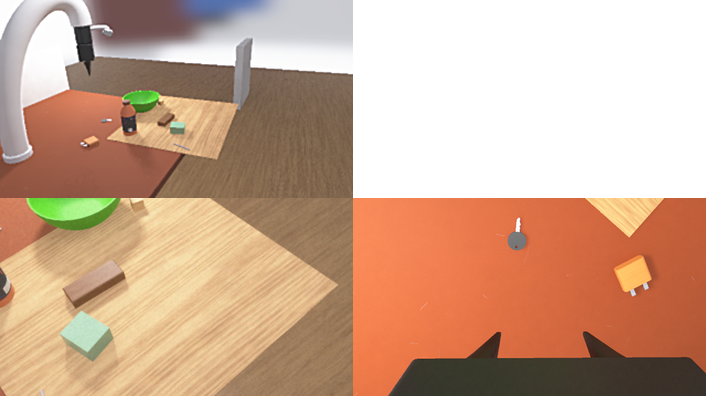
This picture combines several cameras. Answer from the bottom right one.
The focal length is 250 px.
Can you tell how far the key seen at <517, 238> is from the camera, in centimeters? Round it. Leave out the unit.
36
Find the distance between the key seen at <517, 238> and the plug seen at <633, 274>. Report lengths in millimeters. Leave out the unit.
187
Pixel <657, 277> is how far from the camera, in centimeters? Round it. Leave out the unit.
40
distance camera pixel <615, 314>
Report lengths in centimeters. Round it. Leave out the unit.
42
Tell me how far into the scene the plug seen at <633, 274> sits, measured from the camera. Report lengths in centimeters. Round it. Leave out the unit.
38
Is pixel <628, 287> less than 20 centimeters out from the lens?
no
